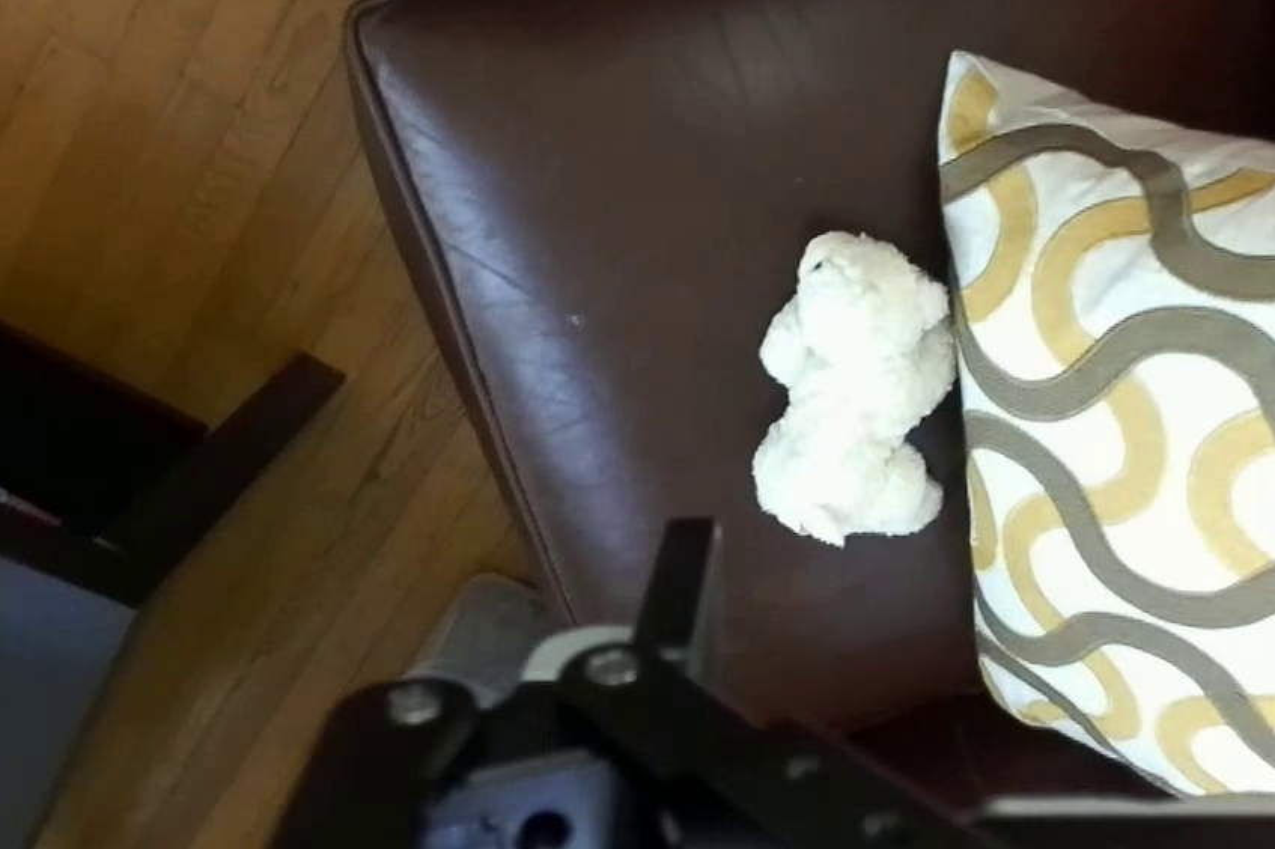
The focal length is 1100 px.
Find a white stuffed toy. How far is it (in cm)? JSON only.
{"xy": [857, 349], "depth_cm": 57.0}
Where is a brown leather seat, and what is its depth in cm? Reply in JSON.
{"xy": [649, 89], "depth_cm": 58.3}
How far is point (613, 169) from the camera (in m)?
0.598
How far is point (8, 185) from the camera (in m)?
1.011
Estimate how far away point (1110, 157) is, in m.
0.546
